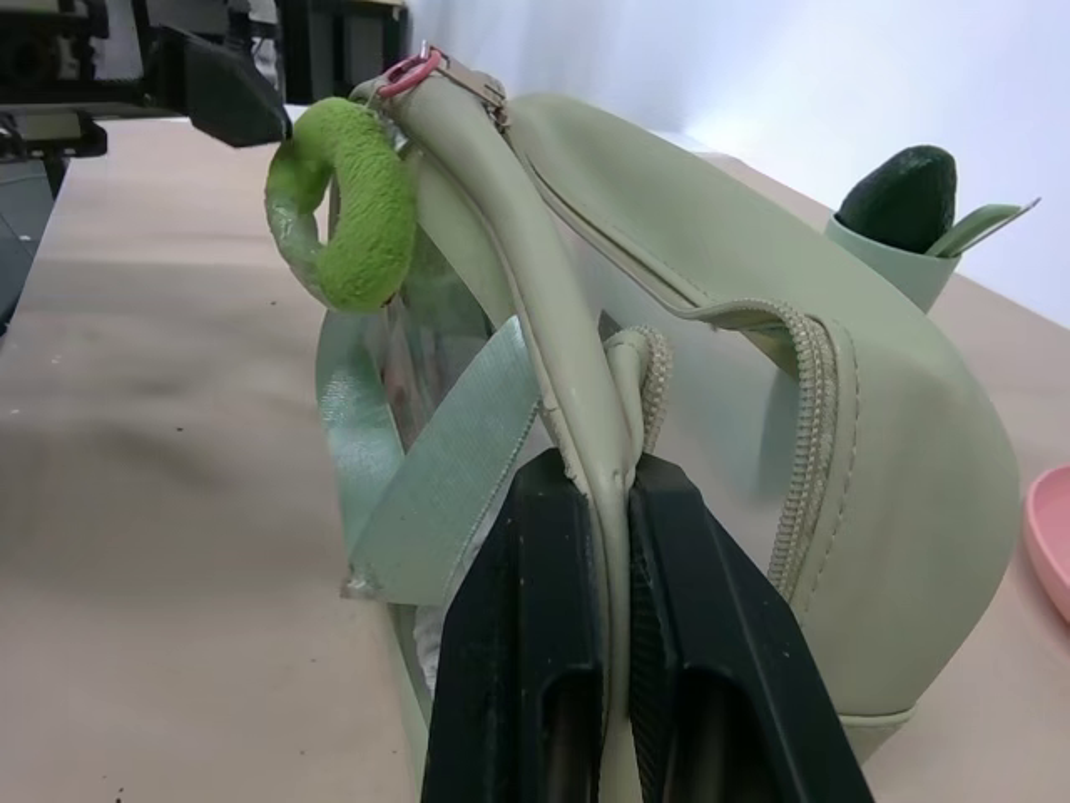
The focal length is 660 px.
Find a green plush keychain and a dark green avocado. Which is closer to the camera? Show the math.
Green plush keychain: pixel (355, 271), depth: about 17.7 cm
Dark green avocado: pixel (900, 208), depth: about 34.2 cm
Comparison: 17.7 < 34.2
Closer: green plush keychain
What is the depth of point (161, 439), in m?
0.275
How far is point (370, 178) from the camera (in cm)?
17.4
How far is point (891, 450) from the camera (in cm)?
9.4
